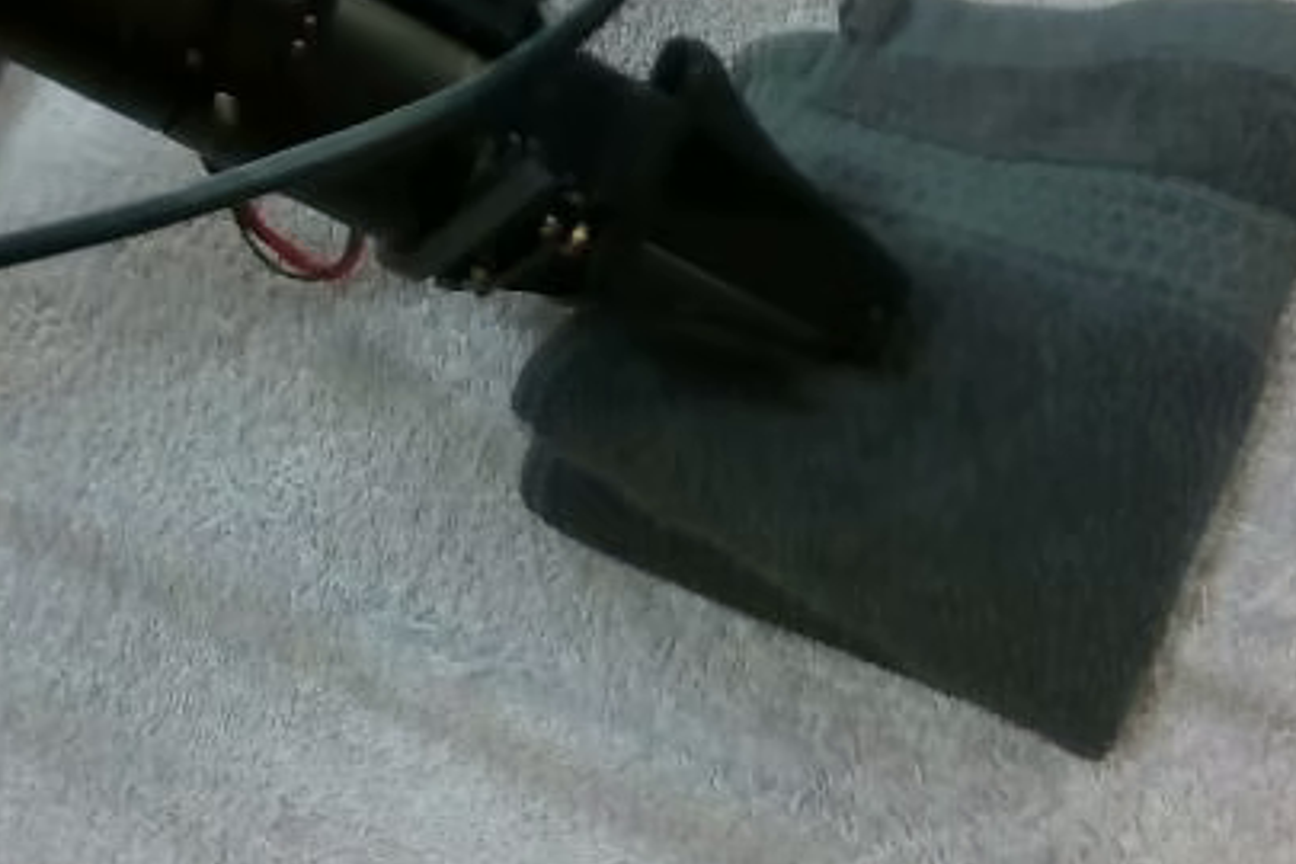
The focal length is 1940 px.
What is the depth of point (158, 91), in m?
0.34
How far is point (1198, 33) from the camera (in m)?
0.43
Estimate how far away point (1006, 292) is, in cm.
42.0
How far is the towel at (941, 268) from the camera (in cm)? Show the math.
Actual size: about 15.9 cm
Endpoints: (791, 628), (1050, 11)
Size in the image = sqrt((1050 - 791)^2 + (628 - 11)^2) = 669 px
Depth = focal length * actual size / size in the image = 1940 * 15.9 / 669 = 46.1 cm
